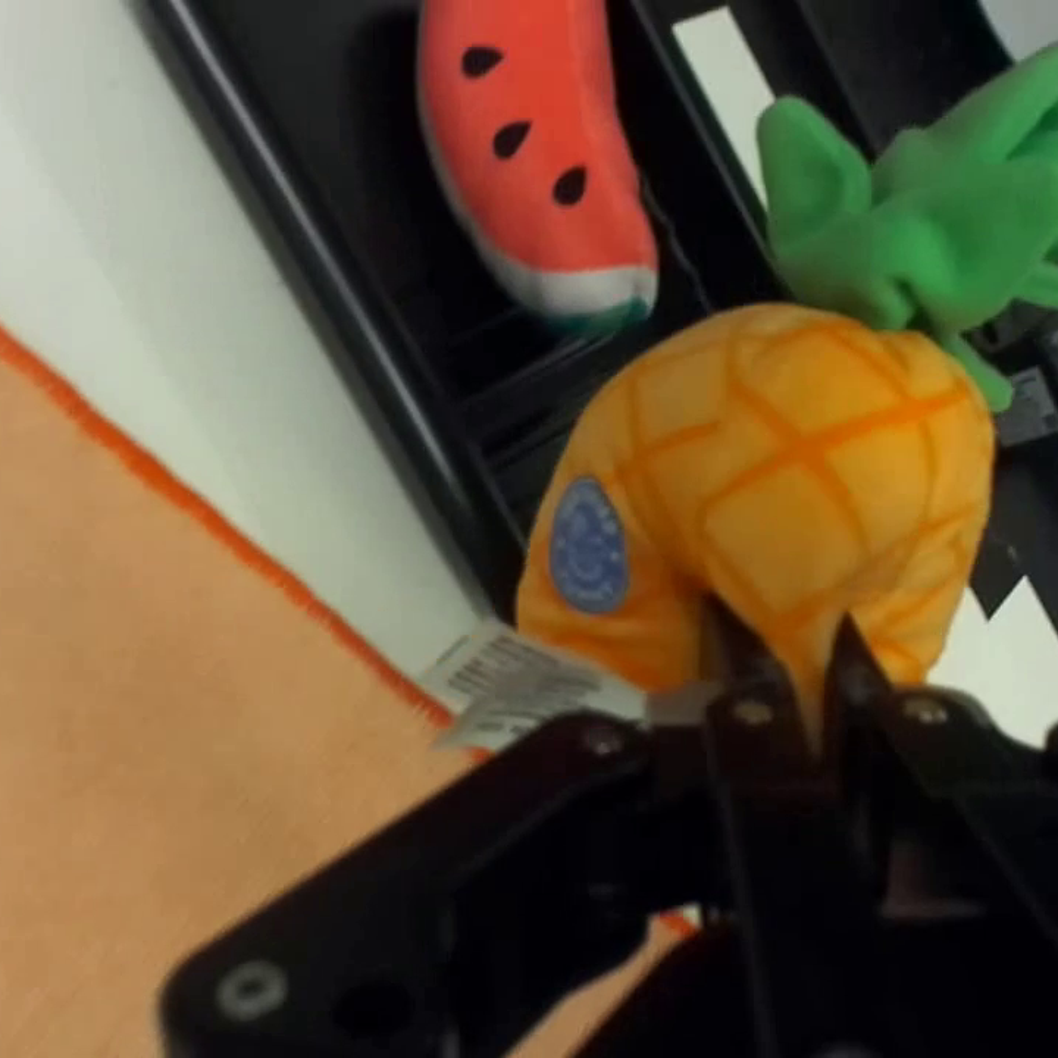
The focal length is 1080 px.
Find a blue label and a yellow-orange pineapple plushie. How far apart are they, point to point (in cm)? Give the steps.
Blue label: pixel (588, 531), depth ≈ 17.5 cm
Yellow-orange pineapple plushie: pixel (772, 479), depth ≈ 15.4 cm
Difference in the image plane ≈ 2.7 cm
Depth difference = 17.5 - 15.4 = 2.1 cm
Straight-line distance = √(difference in the image plane² + depth difference²) = √(2.7² + 2.1²) = 3.4 cm
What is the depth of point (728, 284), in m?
0.344
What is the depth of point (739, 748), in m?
0.120
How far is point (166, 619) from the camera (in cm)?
23.8
